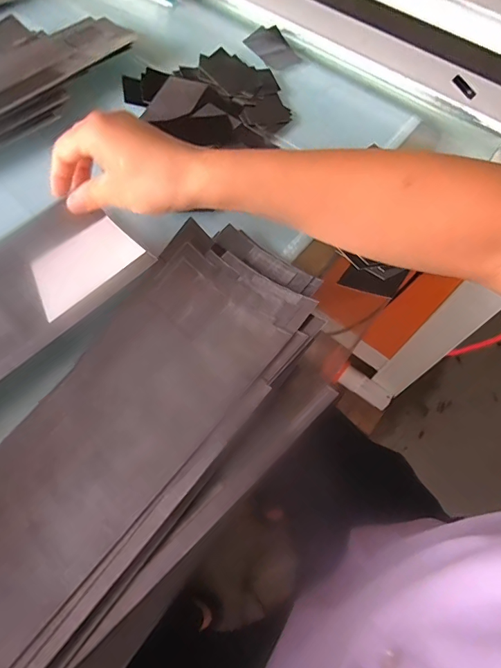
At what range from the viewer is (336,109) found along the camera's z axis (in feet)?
1.873

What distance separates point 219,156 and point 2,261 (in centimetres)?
19.0

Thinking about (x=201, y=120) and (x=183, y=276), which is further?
(x=201, y=120)

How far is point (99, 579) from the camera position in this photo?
0.239 meters

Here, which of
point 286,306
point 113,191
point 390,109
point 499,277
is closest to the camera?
point 499,277

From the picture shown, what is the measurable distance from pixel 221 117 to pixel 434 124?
11.30 inches

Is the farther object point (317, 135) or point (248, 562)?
point (248, 562)

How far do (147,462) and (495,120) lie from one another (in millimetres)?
562

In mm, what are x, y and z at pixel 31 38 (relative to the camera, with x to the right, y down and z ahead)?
(-277, -373, 511)

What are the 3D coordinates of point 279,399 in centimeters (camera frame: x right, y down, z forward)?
(2.1, 4.7, 29.1)

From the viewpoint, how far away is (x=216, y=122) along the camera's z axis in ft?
1.526

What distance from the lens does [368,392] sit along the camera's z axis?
1.093 m

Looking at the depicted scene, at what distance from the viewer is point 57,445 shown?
0.276 metres

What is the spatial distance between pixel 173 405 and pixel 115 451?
48 mm

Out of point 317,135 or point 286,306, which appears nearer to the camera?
point 286,306

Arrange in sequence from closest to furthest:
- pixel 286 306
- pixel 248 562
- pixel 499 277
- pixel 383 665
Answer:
pixel 383 665, pixel 499 277, pixel 286 306, pixel 248 562

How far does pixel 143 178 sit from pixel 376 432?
0.990 m

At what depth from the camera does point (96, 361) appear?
301 mm

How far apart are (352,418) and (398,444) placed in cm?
13.4

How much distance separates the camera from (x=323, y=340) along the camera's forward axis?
3.594ft

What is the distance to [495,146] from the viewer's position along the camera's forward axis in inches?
20.08

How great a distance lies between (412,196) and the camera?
10.14 inches

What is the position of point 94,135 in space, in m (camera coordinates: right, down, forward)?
(-0.112, -0.142, 0.289)
